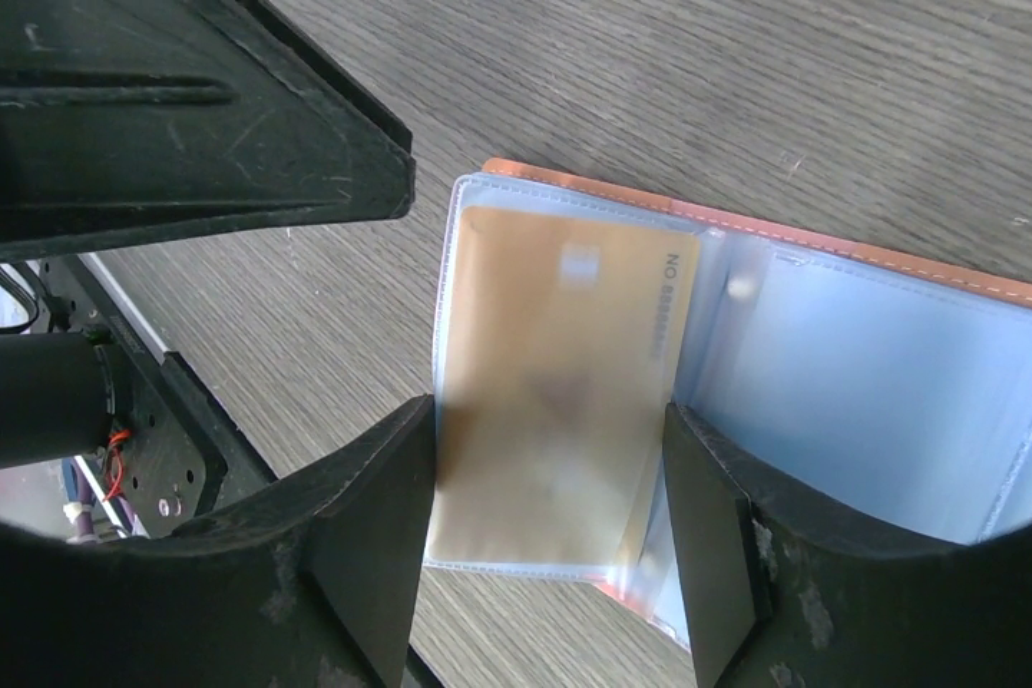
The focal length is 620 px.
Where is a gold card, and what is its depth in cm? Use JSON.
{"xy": [571, 287], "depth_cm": 13.9}
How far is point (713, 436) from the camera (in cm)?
11.9
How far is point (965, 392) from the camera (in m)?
0.12
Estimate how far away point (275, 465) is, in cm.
25.6
